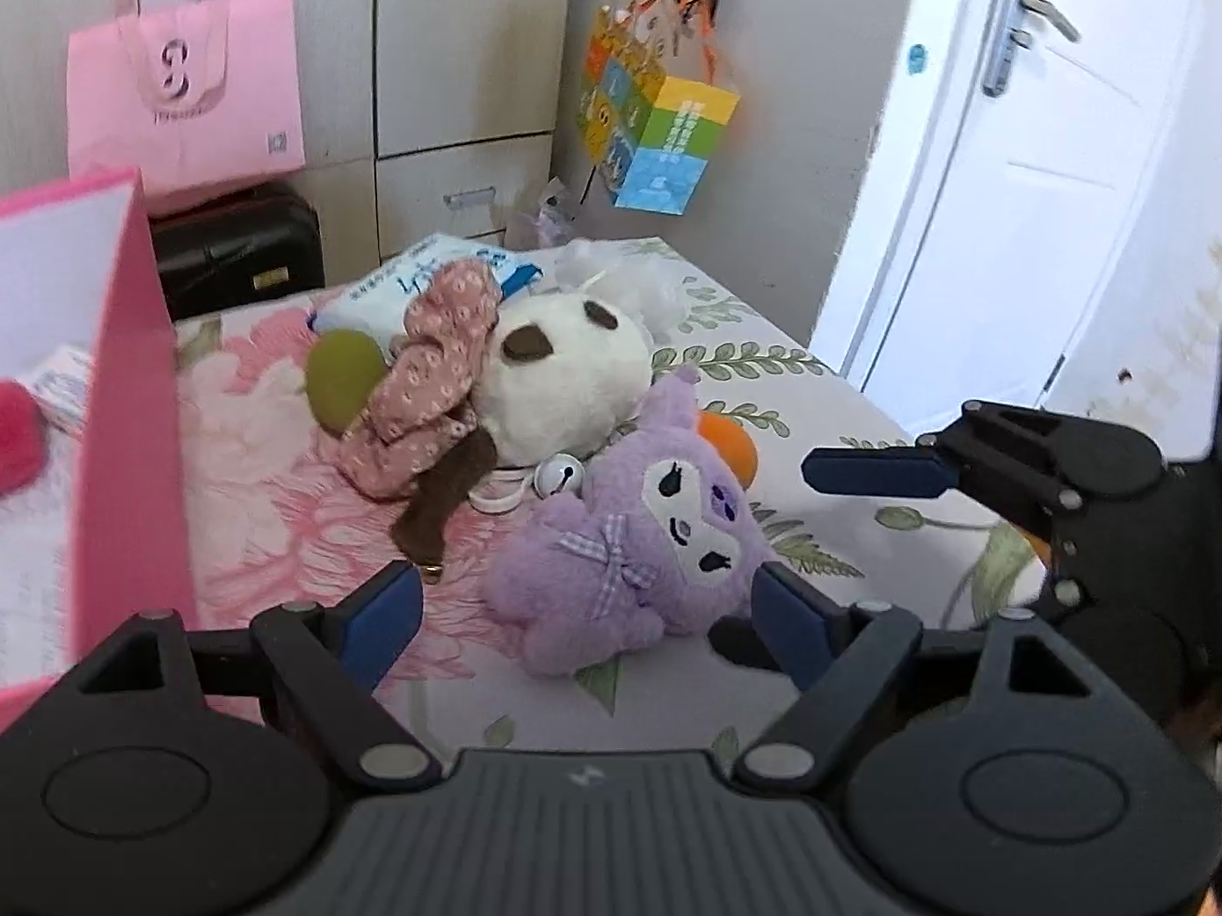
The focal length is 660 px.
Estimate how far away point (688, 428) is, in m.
0.247
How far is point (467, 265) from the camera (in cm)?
24.8
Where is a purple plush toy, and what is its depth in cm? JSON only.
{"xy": [660, 548], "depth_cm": 21.6}
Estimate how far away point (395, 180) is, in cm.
101.0
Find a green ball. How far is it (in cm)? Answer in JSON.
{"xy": [347, 361], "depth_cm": 28.4}
